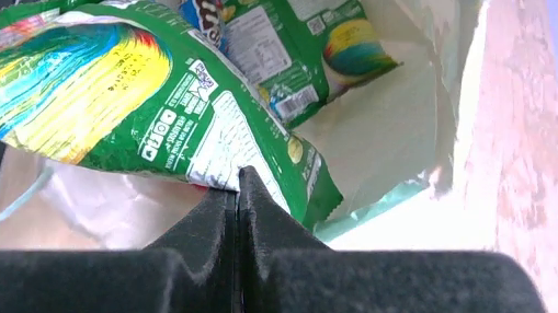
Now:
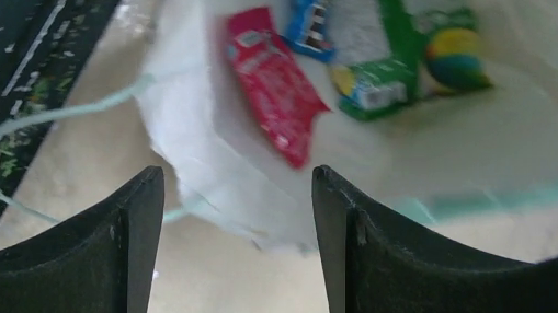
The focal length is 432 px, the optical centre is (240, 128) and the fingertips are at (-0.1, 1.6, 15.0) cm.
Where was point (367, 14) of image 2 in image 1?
[262, 31]
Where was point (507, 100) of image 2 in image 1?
[411, 73]
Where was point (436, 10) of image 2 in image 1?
[324, 8]
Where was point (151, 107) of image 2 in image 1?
[61, 192]
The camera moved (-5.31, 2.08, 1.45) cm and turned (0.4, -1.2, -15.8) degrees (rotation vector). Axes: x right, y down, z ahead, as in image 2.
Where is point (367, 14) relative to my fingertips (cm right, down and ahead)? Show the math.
Match in image 1: (262, 31)
Lens distortion: small
With the camera's turn undone = (262, 31) rotated by (-0.4, 1.2, 15.8) degrees = (296, 45)
Disparity in x = 296 - 367 = -71 px
Pixels from centre = 296 - 240 = 56 px
Depth = (focal length * move right - pixels from centre * move ahead) / disparity = (432 * (-5.31) - 56 * 1.45) / (-71) = (-2293.92 - 81.2) / (-71) = -2375.12 / (-71) = 33.5 cm
Right of the camera = (x - centre x) * depth / focal length = (367 - 240) * 33.5 / 432 = 9.8 cm
Down from the camera = (y - centre y) * depth / focal length = (14 - 128) * 33.5 / 432 = -8.8 cm
Offset = (right, down, depth) - fingertips = (9.8, -8.8, 33.5) - (-0.1, 1.6, 15.0) = (9.9, -10.4, 18.5) cm
Is that point where the fingertips would close? no
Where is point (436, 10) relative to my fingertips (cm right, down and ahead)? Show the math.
Match in image 1: (324, 8)
Lens distortion: small
With the camera's turn undone = (324, 8) rotated by (-0.4, 1.2, 15.8) degrees = (362, 39)
Disparity in x = 362 - 436 = -74 px
Pixels from centre = 362 - 240 = 122 px
Depth = (focal length * move right - pixels from centre * move ahead) / disparity = (432 * (-5.31) - 122 * 1.45) / (-74) = (-2293.92 - 176.9) / (-74) = -2470.82 / (-74) = 33.4 cm
Right of the camera ≈ 15.3 cm
Down from the camera ≈ -9.2 cm
Offset = (right, down, depth) - fingertips = (15.3, -9.2, 33.4) - (-0.1, 1.6, 15.0) = (15.4, -10.8, 18.4) cm
Is that point where the fingertips would close? no
